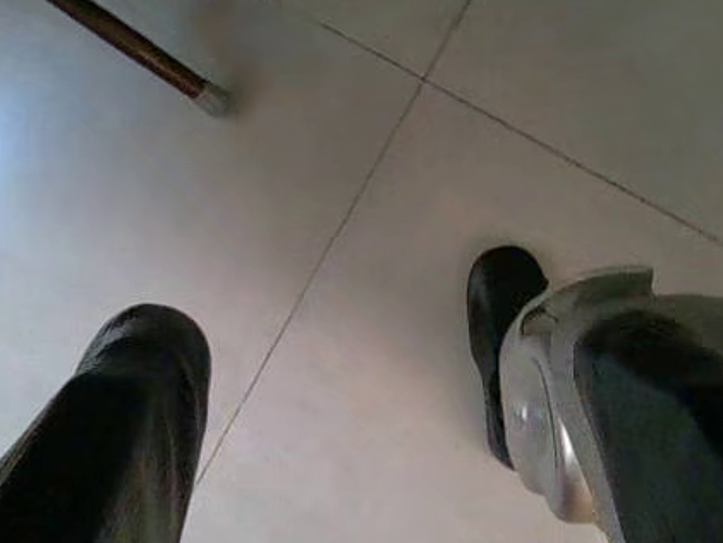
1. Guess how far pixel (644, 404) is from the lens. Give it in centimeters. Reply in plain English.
8.0 cm or so.
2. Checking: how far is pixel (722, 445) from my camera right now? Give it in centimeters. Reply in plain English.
About 6.5 cm from the camera.
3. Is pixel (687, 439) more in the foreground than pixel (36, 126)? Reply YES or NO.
YES.
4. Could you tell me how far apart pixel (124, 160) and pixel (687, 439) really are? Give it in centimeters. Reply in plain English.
~62.0 cm
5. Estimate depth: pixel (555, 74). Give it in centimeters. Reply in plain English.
I'd say 59.2 cm.
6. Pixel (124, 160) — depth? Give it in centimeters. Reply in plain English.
That's 62.7 cm.
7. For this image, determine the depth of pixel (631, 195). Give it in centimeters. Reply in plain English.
The camera is 58.7 cm from pixel (631, 195).
